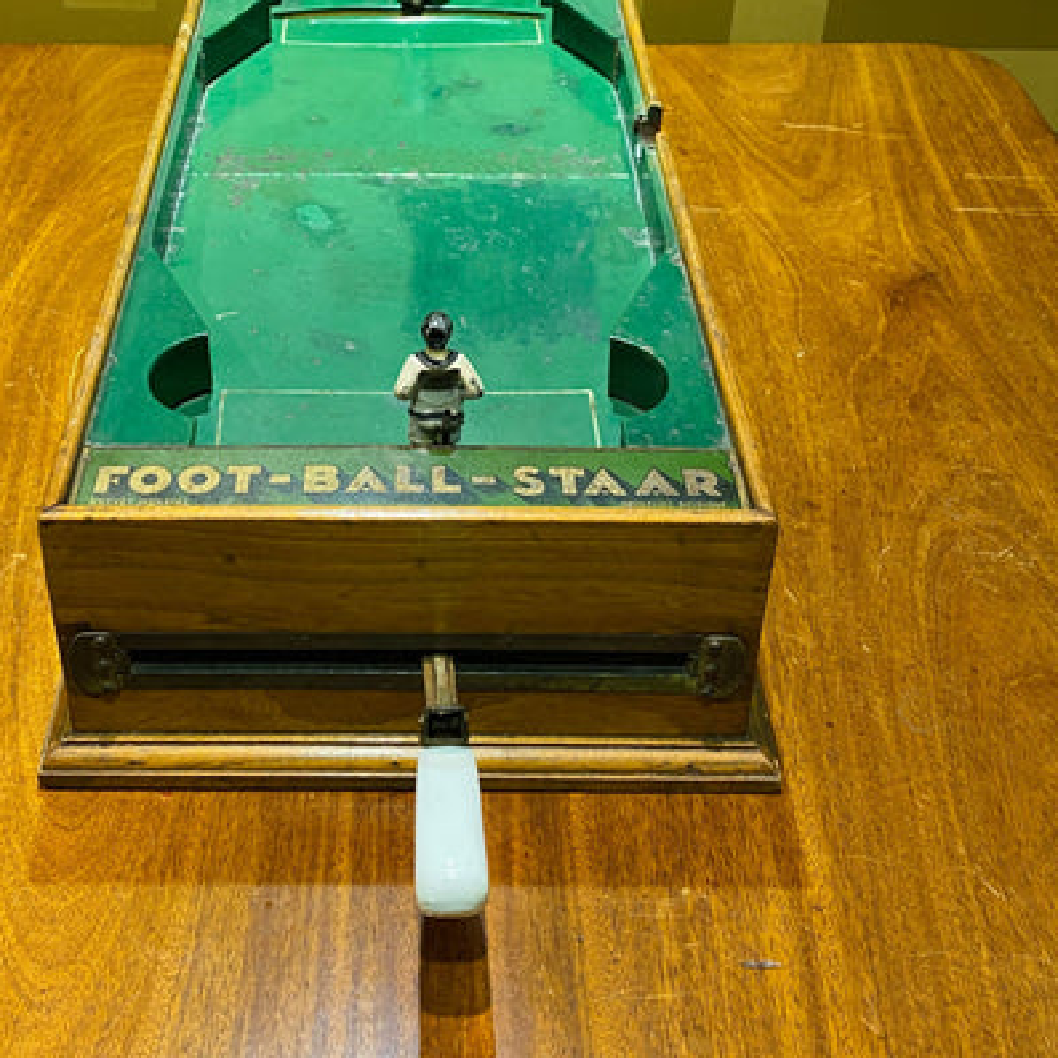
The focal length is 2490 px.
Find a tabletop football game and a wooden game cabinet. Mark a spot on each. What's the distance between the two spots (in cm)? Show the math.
Tabletop football game: at (361, 395), depth ≈ 129.6 cm
Wooden game cabinet: at (393, 598), depth ≈ 114.2 cm
Gap across the image ≈ 9.6 cm
Depth gap = 129.6 − 114.2 = 15.4 cm
Total distance = √(gap across the image² + depth gap²) = √(9.6² + 15.4²) = 18.1 cm
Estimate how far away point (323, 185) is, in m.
1.49
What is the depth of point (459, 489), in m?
1.14
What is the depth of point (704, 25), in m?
2.03
